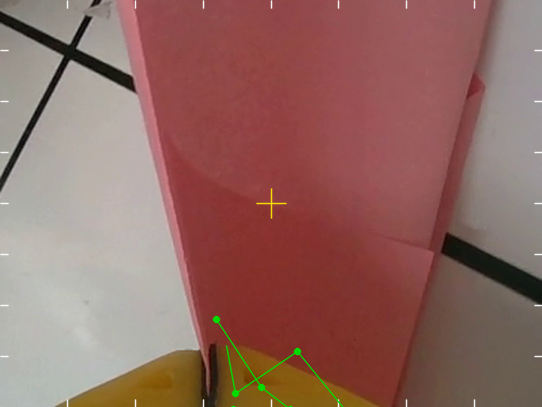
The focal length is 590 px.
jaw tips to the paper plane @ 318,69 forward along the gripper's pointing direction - 52 mm
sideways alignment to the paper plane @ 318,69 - 23 mm to the right
